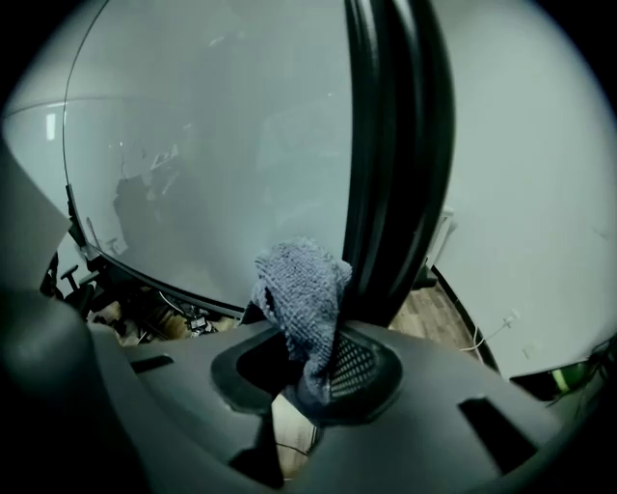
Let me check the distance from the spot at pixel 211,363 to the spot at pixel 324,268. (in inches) Approx. 3.0 in
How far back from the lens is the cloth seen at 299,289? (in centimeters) Approx. 8.3 cm
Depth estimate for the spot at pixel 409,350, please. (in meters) Approx. 0.052 m
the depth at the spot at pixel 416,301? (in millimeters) Approx. 1178 mm
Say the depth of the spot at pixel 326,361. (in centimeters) Approx. 7.9 cm
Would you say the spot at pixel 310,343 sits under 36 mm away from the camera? No
